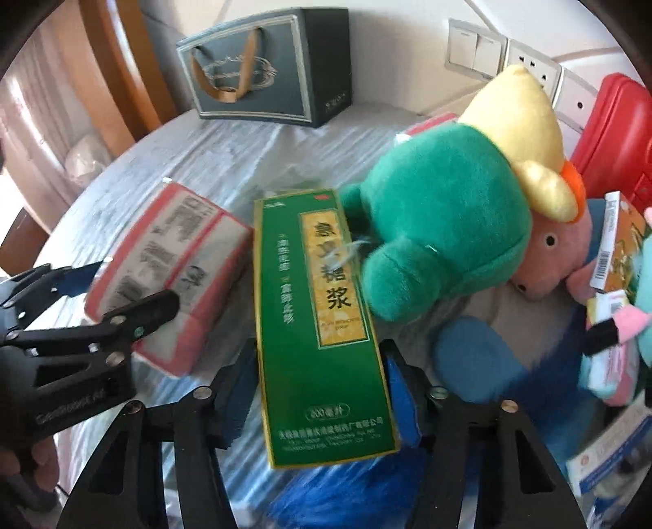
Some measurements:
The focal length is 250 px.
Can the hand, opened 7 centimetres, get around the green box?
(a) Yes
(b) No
a
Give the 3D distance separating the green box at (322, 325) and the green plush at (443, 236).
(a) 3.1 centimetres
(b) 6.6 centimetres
b
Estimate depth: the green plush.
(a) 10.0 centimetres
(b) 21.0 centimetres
a
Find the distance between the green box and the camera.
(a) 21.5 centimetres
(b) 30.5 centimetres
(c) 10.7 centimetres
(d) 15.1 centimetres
c
